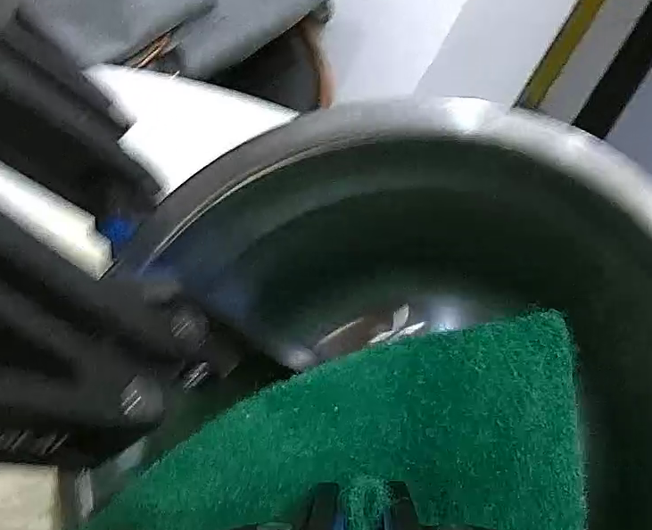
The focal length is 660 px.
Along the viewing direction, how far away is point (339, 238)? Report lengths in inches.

6.4 in

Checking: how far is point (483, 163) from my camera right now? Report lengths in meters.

0.144 m

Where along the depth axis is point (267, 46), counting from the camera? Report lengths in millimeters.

637 mm

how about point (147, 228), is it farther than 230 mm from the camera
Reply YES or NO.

NO

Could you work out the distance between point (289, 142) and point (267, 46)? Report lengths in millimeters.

530 mm

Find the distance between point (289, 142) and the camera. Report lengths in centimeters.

14.5 cm

